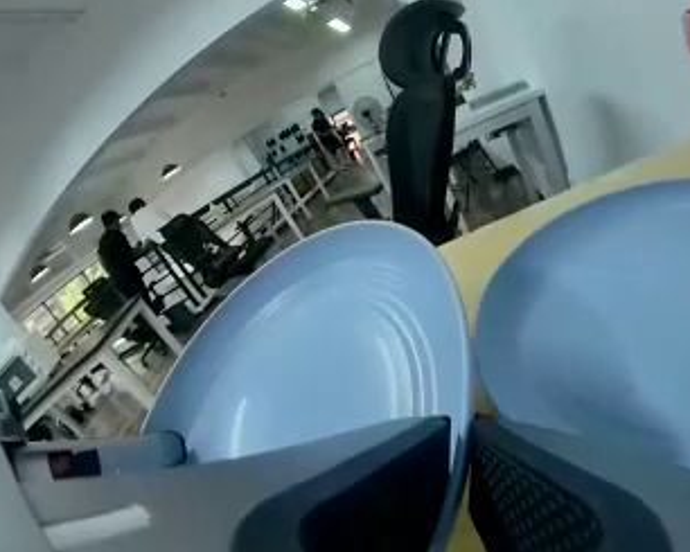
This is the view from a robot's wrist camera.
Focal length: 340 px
[request] Give me the depth of the spot at pixel (x=301, y=397).
[reply] 202 mm
[request] From this vantage point, how far off is the spot at pixel (x=598, y=264)?
[reply] 203 mm
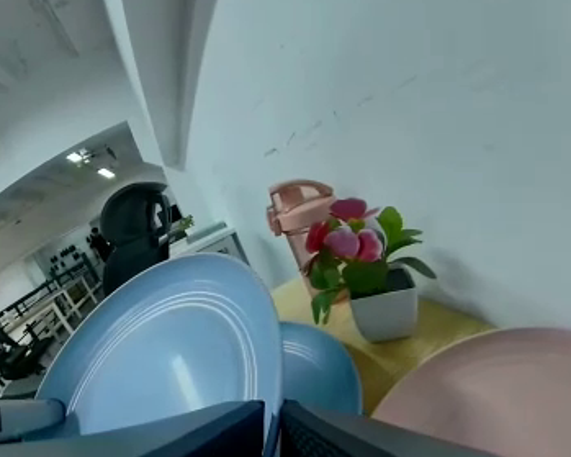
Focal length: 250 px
[request] Give me the depth of the spot at pixel (x=288, y=292).
[reply] 427 mm
[request] From this vantage point, how far off is the spot at pixel (x=116, y=302)?
[reply] 191 mm
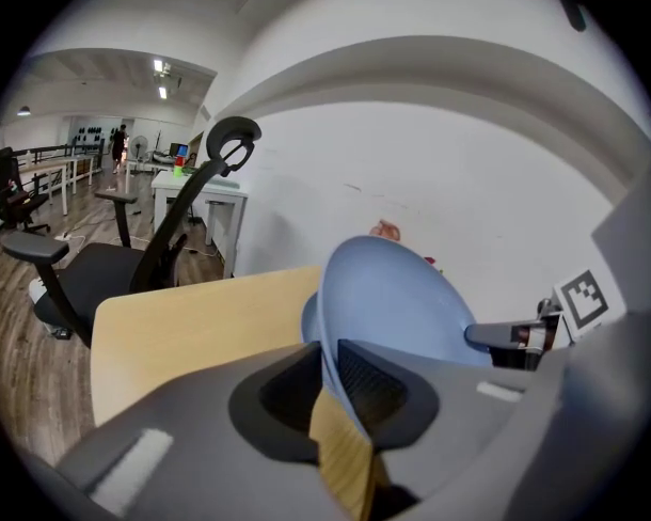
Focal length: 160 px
[request] Give me the depth of the blue plate at (x=400, y=303).
[reply] 180 mm
[request] From this vantage point, how far off is the spot at pixel (x=203, y=153)?
[reply] 1568 mm
